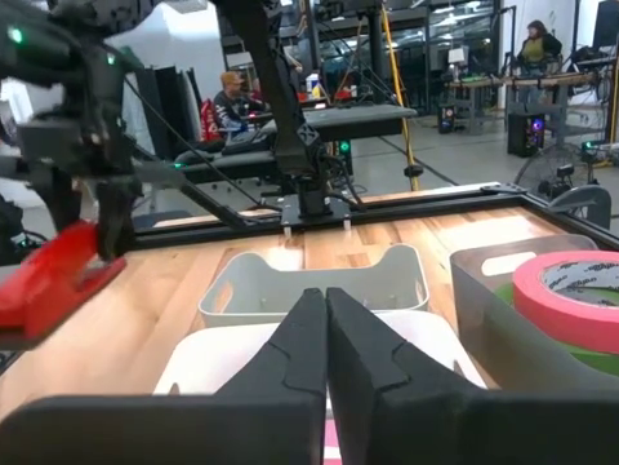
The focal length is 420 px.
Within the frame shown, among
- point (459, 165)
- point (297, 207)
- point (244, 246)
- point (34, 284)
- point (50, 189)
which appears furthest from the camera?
point (459, 165)

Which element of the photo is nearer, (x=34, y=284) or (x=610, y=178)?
(x=34, y=284)

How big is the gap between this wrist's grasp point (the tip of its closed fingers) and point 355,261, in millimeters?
511

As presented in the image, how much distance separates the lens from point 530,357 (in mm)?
296

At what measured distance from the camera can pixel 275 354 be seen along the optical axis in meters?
0.069

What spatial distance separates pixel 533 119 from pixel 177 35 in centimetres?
365.8

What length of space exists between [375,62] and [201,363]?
61.09 inches

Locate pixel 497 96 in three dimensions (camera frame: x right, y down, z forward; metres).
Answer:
(2.371, -1.725, 5.416)

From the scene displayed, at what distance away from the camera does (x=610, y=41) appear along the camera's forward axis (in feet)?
12.186

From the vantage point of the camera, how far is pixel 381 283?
45.4cm

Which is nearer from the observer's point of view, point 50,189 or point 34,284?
point 34,284

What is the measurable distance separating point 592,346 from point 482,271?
0.129 metres

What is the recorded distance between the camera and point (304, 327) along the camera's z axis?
0.264ft

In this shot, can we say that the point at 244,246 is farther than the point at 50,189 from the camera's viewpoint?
Yes

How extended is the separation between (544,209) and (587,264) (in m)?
0.359

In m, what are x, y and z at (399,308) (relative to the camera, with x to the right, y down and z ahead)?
(0.093, 0.079, 0.443)

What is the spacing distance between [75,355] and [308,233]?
1.392 ft

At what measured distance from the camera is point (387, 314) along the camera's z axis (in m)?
0.319

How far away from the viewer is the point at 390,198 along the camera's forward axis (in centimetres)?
84.9

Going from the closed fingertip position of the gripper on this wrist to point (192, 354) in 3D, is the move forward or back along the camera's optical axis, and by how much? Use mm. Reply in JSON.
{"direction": "forward", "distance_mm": 195}

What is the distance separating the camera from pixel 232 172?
4.083 feet

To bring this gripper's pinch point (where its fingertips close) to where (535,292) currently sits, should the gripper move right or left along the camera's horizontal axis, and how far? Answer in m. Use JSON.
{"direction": "right", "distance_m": 0.168}

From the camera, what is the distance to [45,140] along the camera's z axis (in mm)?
338

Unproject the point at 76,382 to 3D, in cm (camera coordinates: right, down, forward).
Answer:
(-23.6, 15.2, 40.7)

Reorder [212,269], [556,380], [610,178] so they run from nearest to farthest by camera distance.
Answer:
1. [556,380]
2. [212,269]
3. [610,178]

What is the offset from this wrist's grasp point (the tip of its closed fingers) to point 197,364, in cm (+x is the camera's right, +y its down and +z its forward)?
(-8.6, 7.7, 19.0)

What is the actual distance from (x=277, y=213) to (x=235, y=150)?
596mm
